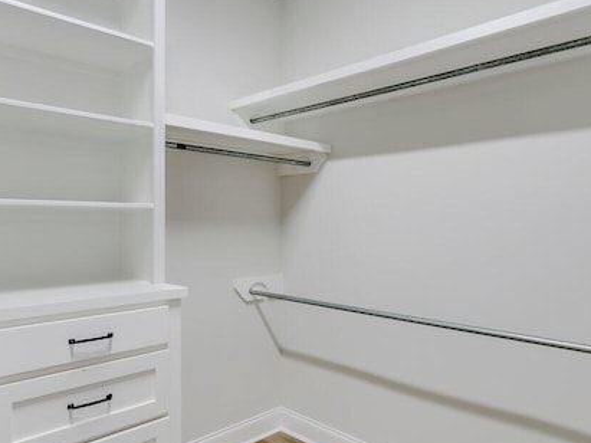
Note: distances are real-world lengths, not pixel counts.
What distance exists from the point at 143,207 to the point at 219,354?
40.3 inches

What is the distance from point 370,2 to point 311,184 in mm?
923

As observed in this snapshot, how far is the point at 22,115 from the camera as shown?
1414 mm

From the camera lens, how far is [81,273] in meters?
1.69

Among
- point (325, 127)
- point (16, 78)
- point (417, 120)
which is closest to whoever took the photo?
point (16, 78)

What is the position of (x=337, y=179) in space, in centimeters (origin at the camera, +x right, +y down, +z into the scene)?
(21, -21, 230)

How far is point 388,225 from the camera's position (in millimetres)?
2075

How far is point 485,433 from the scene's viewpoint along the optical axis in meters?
1.73

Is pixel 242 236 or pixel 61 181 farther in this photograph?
pixel 242 236

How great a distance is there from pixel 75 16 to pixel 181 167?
0.71 m

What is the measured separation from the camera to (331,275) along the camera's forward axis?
7.57 ft

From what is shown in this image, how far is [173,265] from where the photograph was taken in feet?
6.80

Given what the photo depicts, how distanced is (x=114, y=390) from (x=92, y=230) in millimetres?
659

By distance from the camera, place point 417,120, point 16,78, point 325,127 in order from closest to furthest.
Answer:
point 16,78
point 417,120
point 325,127

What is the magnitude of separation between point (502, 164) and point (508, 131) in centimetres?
12

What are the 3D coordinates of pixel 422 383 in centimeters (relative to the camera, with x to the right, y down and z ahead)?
(56, 72, 194)

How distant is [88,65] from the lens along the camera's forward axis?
1757 millimetres

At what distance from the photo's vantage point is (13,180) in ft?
5.14

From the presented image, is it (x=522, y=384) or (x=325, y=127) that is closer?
(x=522, y=384)

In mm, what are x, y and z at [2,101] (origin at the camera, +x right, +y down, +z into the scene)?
(-823, -335, 1277)

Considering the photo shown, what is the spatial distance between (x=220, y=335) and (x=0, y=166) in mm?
1233

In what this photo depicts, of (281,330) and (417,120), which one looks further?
(281,330)

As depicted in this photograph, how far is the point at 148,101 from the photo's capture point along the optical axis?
1622mm
